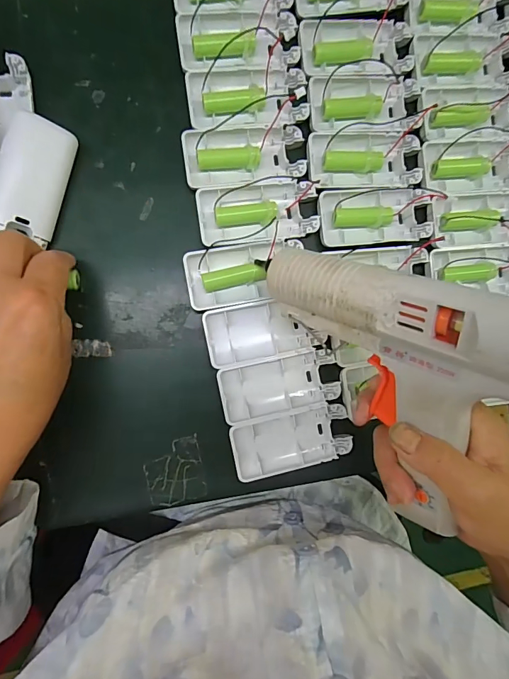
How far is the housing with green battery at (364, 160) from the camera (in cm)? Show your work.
Endpoints: (307, 153), (420, 150)
True span ~ 9.3 cm
Span in pixels = sqrt((420 - 307)**2 + (153 - 150)**2) = 113 px
Focal length ~ 400 px
Depth = focal length * true span / span in pixels = 400 * 9.3 / 113 = 32.9 cm
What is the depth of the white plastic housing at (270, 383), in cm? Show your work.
Endpoints: (225, 420), (339, 391)
True span ~ 9.5 cm
Span in pixels = sqrt((339 - 225)**2 + (420 - 391)**2) = 118 px
Depth = focal length * true span / span in pixels = 400 * 9.5 / 118 = 32.2 cm
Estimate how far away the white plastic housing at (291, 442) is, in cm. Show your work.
Endpoints: (235, 467), (350, 436)
True span ~ 9.6 cm
Span in pixels = sqrt((350 - 235)**2 + (467 - 436)**2) = 119 px
Depth = focal length * true span / span in pixels = 400 * 9.6 / 119 = 32.3 cm
